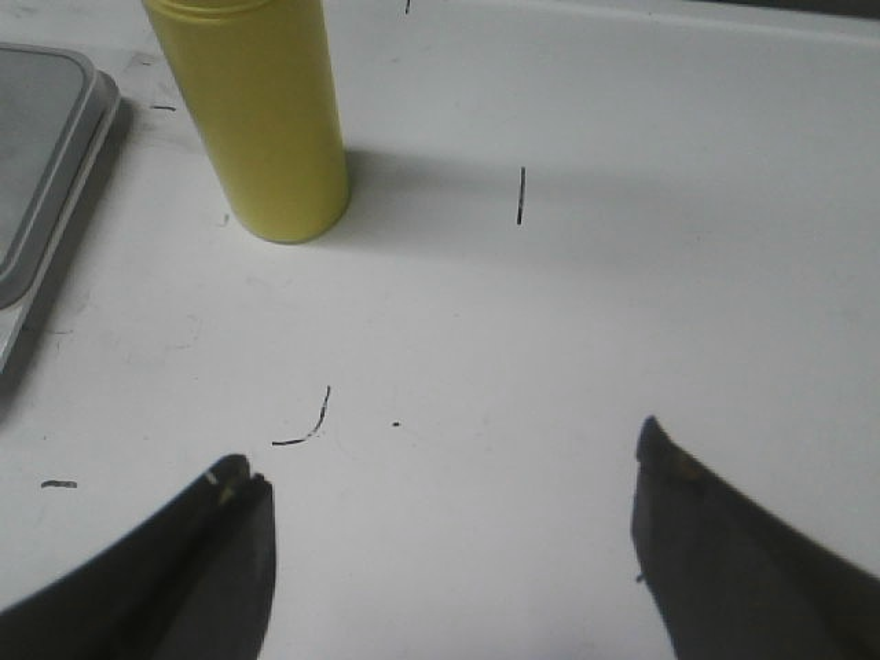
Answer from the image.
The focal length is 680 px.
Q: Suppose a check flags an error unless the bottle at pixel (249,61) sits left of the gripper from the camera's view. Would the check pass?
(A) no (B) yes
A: (B)
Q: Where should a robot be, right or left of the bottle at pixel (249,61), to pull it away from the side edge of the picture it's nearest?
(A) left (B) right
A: (B)
